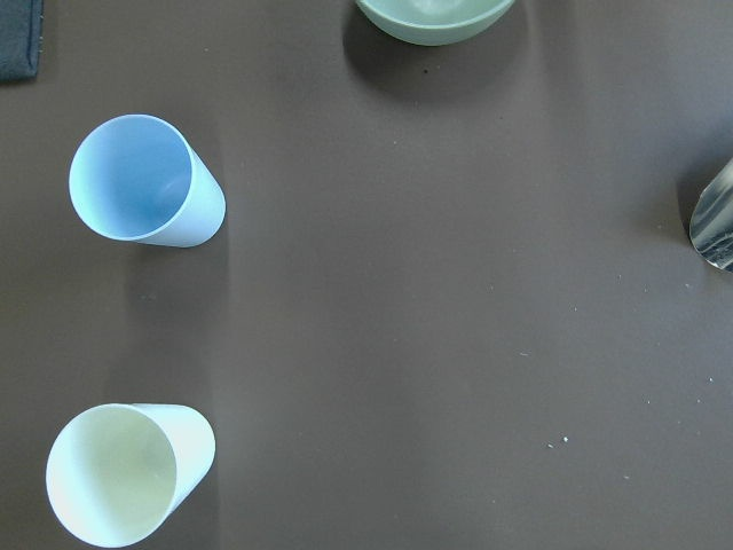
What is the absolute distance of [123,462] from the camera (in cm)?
35.1

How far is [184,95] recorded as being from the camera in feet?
1.327

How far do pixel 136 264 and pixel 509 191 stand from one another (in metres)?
0.275

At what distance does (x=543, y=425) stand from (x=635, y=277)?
0.385ft

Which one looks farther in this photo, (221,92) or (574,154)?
(221,92)

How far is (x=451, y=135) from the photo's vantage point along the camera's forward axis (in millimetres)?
382

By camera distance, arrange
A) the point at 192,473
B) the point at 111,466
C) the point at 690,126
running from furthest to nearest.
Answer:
1. the point at 690,126
2. the point at 111,466
3. the point at 192,473

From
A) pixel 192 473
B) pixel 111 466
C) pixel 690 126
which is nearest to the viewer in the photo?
pixel 192 473

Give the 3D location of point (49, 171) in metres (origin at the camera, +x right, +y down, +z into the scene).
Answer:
(-0.245, -0.079, 0.407)

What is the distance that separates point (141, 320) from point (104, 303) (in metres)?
0.031

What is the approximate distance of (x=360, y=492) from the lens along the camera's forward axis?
356mm

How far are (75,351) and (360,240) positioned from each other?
224mm

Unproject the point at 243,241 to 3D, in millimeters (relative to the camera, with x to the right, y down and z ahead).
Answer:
(-91, -23, 386)

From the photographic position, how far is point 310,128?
39.2 cm

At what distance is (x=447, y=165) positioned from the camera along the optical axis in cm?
38.0

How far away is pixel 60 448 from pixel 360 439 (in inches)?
7.08

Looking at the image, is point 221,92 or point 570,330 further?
point 221,92

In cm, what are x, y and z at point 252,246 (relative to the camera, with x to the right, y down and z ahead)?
(-8.4, -1.9, 38.5)

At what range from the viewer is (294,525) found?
35.7 centimetres

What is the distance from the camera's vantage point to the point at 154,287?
387 millimetres

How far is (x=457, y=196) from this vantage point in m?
0.376

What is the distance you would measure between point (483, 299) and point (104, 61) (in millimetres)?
344
